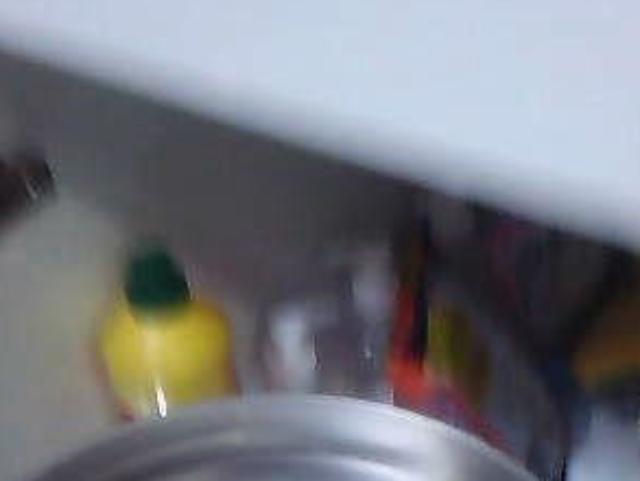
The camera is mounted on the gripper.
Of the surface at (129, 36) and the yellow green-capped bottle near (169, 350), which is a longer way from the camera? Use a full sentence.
The yellow green-capped bottle near (169, 350) is the more distant one.
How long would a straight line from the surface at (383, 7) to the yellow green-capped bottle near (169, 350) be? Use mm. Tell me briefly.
It comes to 339mm.
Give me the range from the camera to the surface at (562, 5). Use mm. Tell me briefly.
The depth is 147mm.
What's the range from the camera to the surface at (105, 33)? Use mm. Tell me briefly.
Roughly 208mm from the viewpoint.
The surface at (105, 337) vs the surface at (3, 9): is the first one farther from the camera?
yes
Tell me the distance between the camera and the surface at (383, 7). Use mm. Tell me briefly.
I'd estimate 165mm.
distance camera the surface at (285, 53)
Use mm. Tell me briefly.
183mm.
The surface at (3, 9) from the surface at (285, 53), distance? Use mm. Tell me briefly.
About 75mm.
